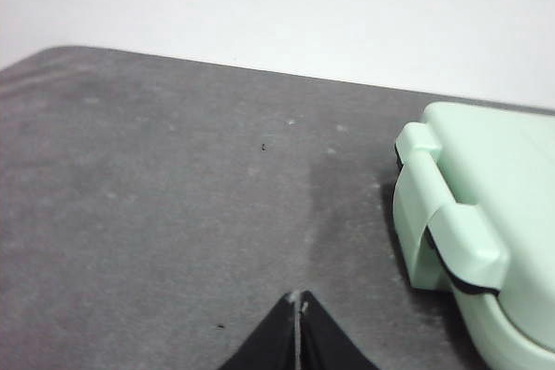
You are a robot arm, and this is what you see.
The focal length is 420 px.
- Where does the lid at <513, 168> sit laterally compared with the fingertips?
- From here, 14 cm right.
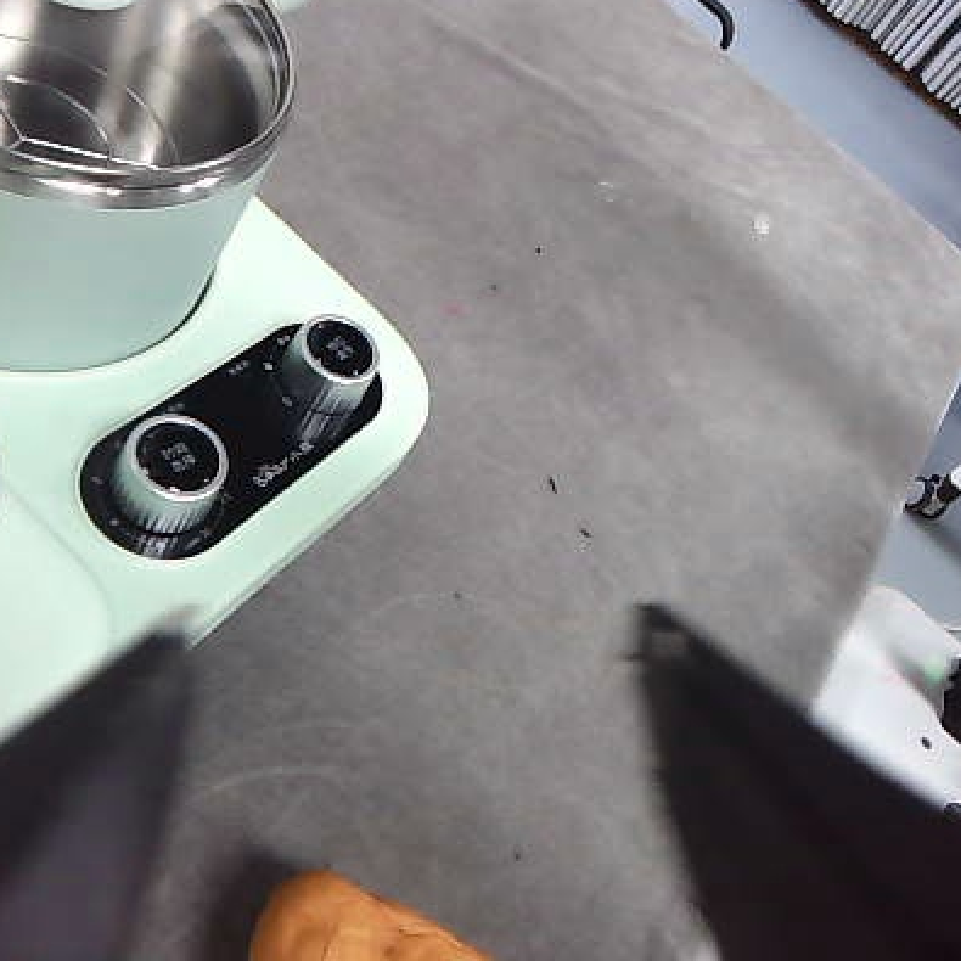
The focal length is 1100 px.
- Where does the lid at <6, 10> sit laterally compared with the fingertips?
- From here, 13 cm left.
